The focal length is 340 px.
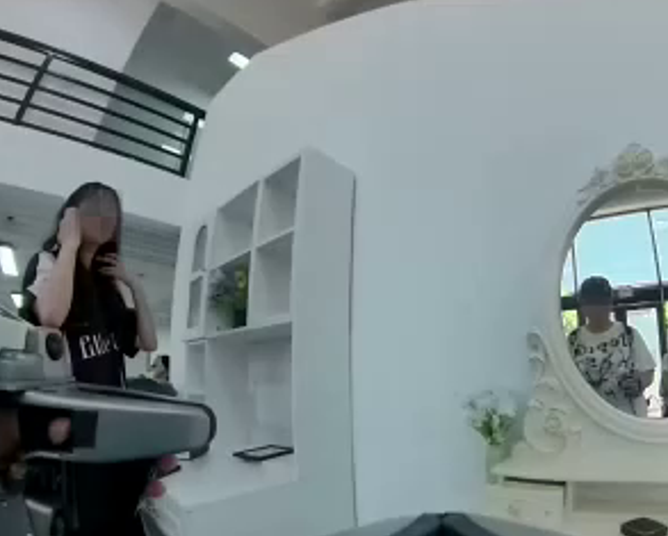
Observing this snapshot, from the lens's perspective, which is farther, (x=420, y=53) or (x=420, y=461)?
(x=420, y=53)

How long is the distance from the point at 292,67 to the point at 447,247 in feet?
6.194

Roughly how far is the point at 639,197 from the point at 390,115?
3.364 feet

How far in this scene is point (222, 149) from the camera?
2.781 meters

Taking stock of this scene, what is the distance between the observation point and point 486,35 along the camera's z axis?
117.4cm

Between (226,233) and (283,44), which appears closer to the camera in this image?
(226,233)

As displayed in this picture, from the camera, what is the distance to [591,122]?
2.617 feet

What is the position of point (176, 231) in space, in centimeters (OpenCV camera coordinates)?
(-134.9, -33.4, 305.6)

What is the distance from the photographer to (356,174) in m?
1.468

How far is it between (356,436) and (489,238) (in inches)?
32.07

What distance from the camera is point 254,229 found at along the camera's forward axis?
144.9 centimetres

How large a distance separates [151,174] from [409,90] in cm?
241.4

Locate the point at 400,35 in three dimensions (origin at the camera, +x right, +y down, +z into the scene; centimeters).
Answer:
(25.3, -113.4, 156.2)

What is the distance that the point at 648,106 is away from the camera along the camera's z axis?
2.232 ft

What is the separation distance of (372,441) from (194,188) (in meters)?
2.669

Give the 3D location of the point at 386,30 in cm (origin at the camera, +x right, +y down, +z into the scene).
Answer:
(19.8, -121.9, 165.8)

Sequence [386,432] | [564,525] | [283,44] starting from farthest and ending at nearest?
[283,44]
[386,432]
[564,525]

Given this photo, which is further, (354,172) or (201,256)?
(201,256)

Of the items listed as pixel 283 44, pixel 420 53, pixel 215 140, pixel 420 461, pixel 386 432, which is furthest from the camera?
pixel 215 140

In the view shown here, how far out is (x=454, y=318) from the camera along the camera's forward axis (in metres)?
0.967

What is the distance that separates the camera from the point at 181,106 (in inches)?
144.20

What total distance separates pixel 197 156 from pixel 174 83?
3.942 ft

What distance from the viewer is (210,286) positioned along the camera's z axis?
64.80 inches
